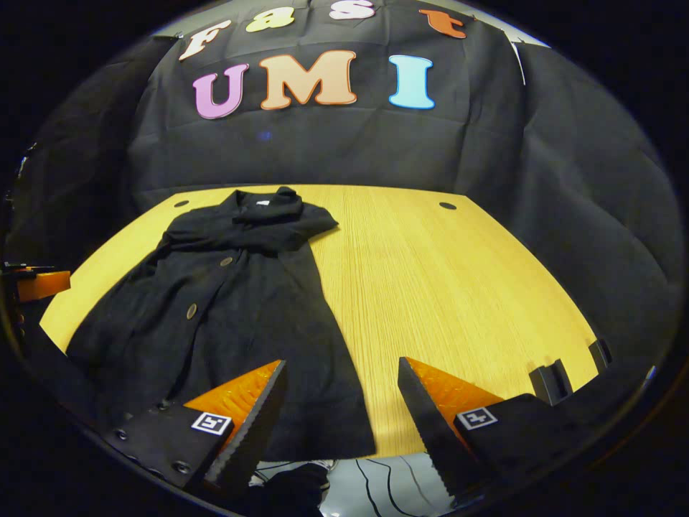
Input: Does the light yellow wooden table at (x=456, y=287) lie beyond 23 centimetres of the camera? Yes or no?
Output: Yes
Input: Which of the two, the spot at pixel (x=402, y=217) or the spot at pixel (x=317, y=299), is further from the camera?
Output: The spot at pixel (x=402, y=217)
Input: Tell me the distance between the spot at pixel (x=503, y=170) and the light yellow wooden table at (x=456, y=287).
Output: 80.1 centimetres
Input: So how far away from us is the spot at pixel (x=503, y=170) in this picture?
Output: 76.8 centimetres
Input: Tell me whether the spot at pixel (x=308, y=317) is closer to the camera than the spot at pixel (x=348, y=180). Yes or no?
Output: Yes
